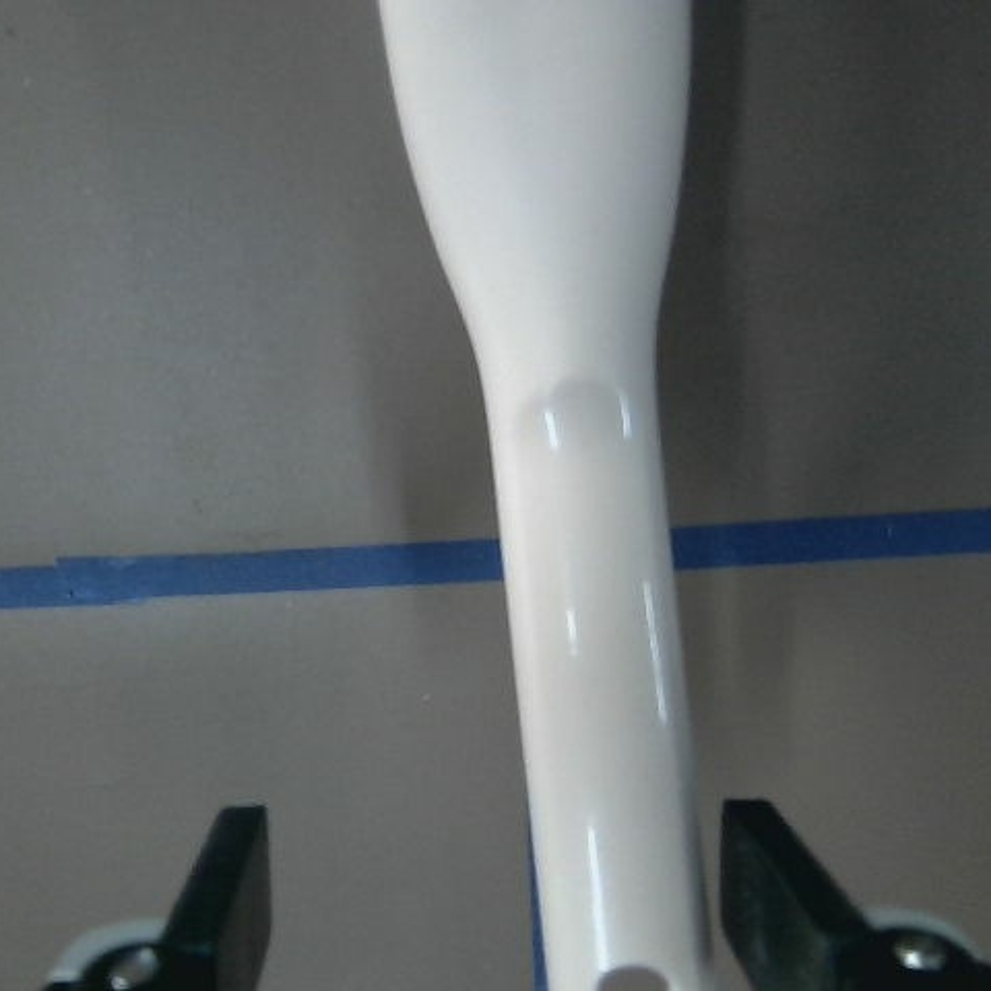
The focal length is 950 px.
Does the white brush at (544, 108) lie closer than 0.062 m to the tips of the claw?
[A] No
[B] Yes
[A]
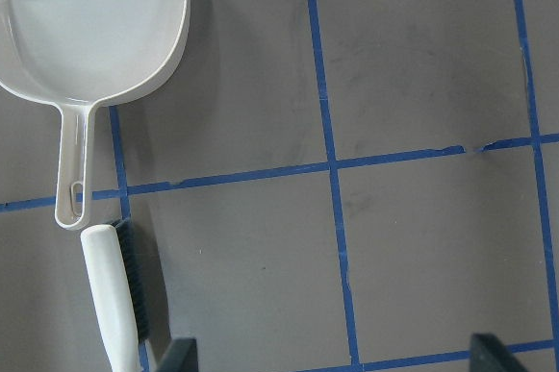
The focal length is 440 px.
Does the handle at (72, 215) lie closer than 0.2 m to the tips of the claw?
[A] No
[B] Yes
[A]
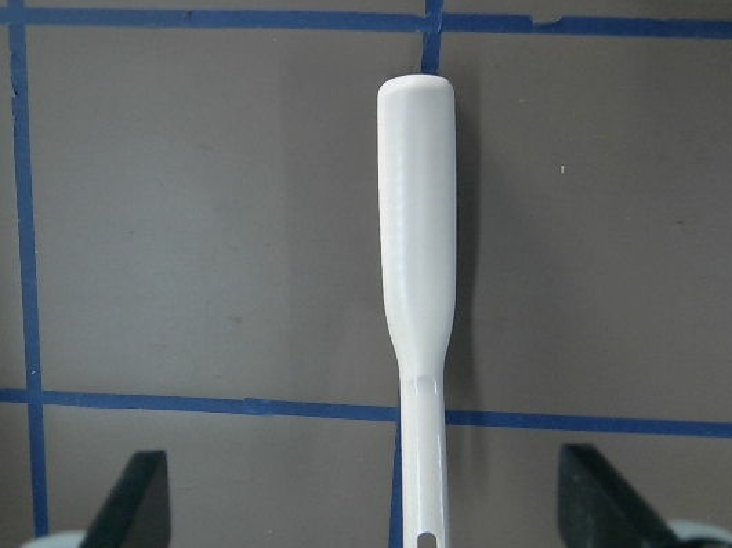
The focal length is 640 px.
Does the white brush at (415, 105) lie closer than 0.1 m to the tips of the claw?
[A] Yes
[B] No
[B]
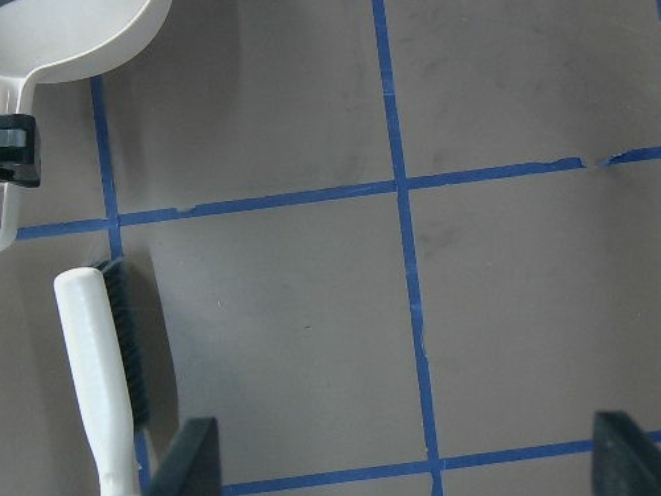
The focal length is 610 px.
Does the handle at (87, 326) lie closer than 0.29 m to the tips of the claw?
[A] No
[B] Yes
[A]
